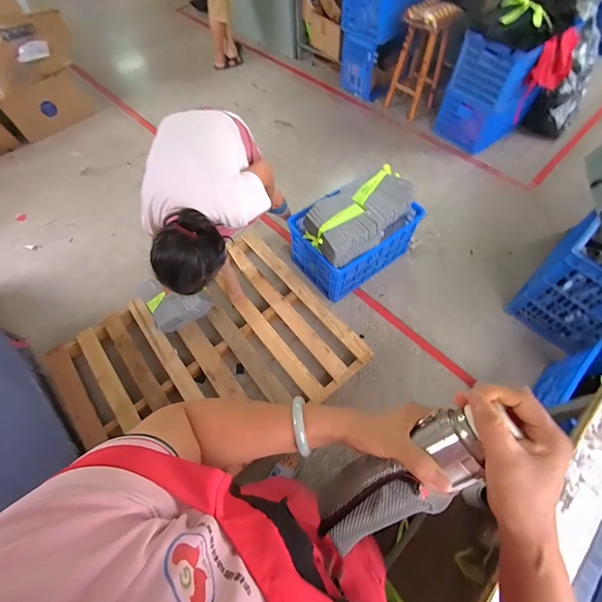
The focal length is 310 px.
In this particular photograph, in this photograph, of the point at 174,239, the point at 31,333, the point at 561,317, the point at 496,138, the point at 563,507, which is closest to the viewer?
the point at 563,507

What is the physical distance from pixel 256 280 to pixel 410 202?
0.83 metres

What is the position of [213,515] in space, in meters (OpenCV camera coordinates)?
(-0.074, 0.181, 0.260)

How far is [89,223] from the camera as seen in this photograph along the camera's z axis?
74.16 inches

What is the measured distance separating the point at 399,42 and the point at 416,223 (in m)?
1.59

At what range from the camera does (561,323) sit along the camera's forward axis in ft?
4.47

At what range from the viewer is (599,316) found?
4.015 feet

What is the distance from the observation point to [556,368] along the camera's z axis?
4.136 ft

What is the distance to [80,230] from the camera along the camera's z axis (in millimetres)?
1861

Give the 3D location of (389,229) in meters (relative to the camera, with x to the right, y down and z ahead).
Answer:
(0.441, -0.359, 1.538)

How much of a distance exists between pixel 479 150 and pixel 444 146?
10.04 inches

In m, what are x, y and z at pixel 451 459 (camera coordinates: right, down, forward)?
(0.146, 0.154, 0.298)

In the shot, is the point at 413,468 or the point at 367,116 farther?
the point at 367,116

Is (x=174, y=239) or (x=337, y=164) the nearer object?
(x=174, y=239)

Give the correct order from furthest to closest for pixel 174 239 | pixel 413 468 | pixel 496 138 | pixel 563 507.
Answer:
1. pixel 496 138
2. pixel 174 239
3. pixel 563 507
4. pixel 413 468

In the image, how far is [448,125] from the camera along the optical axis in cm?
204.7

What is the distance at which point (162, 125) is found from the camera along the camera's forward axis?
3.113 feet

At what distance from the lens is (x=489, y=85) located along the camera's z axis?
172.5 cm

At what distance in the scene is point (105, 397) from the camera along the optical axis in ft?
4.41

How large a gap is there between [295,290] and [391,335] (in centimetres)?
52.7

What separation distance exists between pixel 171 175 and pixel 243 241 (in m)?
0.84

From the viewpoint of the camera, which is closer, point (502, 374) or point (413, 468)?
point (413, 468)

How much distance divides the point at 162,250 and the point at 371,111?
2.15 m
